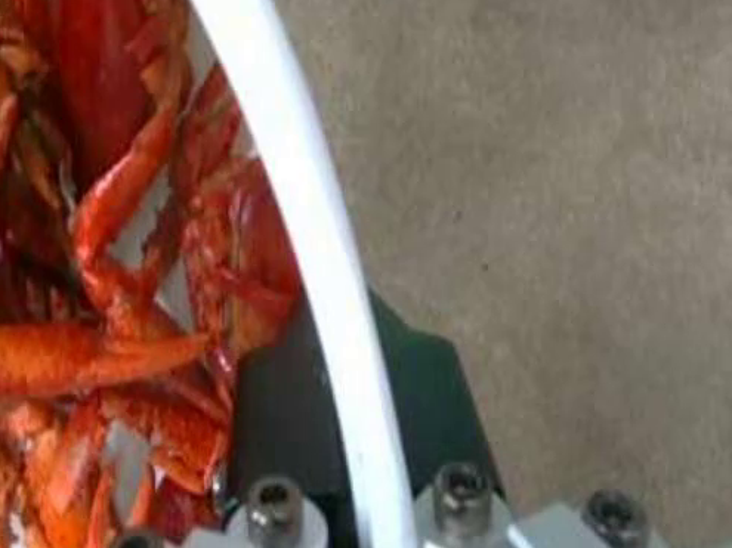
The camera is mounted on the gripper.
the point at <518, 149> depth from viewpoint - 0.73m
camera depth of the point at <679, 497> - 0.69m
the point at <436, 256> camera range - 0.76m
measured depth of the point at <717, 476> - 0.68m
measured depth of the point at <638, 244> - 0.70m
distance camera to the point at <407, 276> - 0.77m
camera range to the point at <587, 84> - 0.71m
